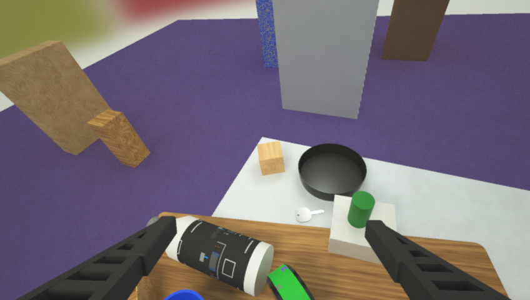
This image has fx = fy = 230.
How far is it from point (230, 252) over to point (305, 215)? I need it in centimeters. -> ~15.6 cm
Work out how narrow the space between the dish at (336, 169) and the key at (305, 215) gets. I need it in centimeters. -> ~2.2 cm
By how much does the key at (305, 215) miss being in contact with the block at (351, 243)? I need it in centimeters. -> ~1.4 cm
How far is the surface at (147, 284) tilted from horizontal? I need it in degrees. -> ~90 deg
